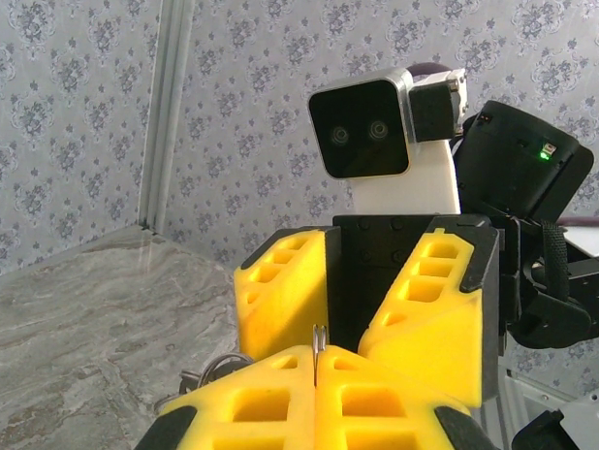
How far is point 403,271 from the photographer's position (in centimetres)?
12.2

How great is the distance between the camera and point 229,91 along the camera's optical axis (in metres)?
0.739

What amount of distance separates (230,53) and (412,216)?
0.663 m

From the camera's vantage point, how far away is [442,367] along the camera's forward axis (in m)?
0.101

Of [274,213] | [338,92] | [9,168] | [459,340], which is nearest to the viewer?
[459,340]

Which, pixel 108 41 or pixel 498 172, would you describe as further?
pixel 108 41

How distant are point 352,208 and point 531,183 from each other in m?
0.514

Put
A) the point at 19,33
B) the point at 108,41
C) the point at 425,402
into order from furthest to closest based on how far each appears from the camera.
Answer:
1. the point at 108,41
2. the point at 19,33
3. the point at 425,402

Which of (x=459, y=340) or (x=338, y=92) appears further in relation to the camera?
(x=338, y=92)

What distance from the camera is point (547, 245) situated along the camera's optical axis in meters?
0.224

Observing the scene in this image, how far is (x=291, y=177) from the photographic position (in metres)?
0.746

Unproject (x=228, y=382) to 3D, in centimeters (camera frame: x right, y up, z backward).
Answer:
(-1.4, -3.0, -7.2)

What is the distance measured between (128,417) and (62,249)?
0.396 m

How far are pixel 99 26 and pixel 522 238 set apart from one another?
67.2 cm

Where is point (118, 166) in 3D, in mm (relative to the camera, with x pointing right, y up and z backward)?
(-355, 115, -752)

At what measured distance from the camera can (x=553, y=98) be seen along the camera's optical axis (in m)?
0.561

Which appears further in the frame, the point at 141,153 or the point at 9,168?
the point at 141,153

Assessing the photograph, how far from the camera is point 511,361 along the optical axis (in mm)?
685

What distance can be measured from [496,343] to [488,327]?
19 millimetres

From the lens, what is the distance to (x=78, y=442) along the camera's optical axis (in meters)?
0.390

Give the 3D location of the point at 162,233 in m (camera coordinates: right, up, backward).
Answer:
(-0.321, -0.019, -0.895)

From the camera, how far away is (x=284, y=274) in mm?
139

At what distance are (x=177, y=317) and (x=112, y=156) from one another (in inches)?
13.70
